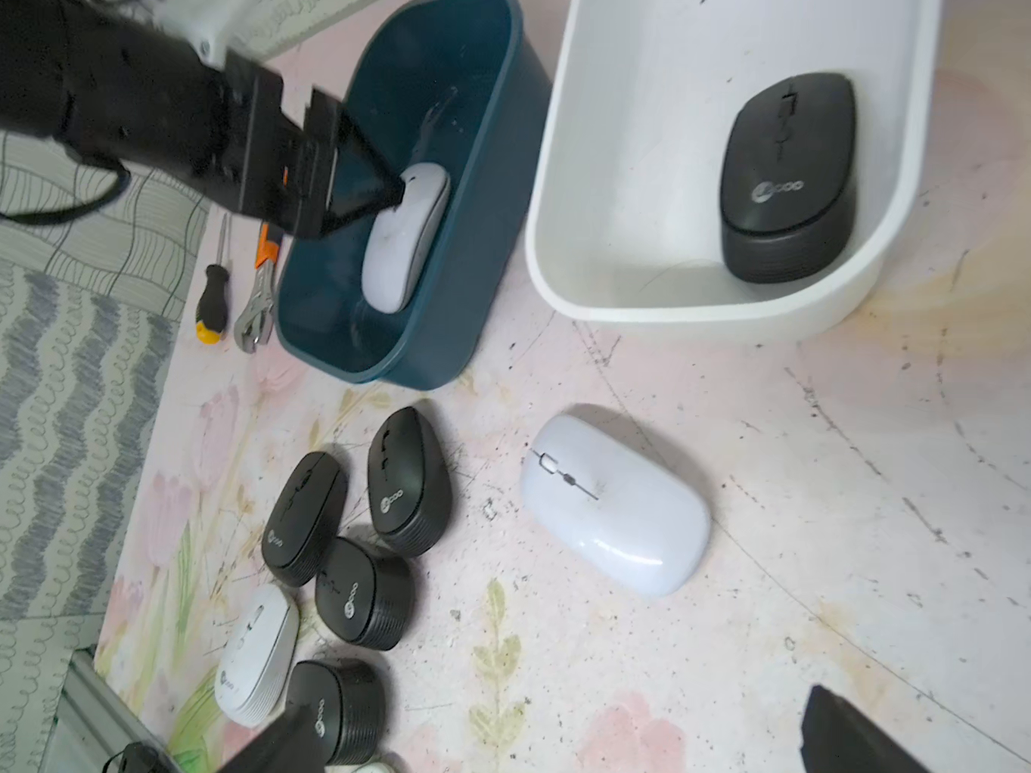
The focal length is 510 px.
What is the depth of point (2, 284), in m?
0.530
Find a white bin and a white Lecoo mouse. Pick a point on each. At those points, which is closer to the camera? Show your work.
White bin: pixel (664, 65), depth: about 30.5 cm
White Lecoo mouse: pixel (603, 497), depth: about 25.2 cm
Compare the depths: 25.2 < 30.5
Answer: white Lecoo mouse
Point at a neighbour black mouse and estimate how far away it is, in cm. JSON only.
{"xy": [301, 529], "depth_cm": 37.7}
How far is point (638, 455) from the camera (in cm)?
25.2
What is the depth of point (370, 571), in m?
0.326
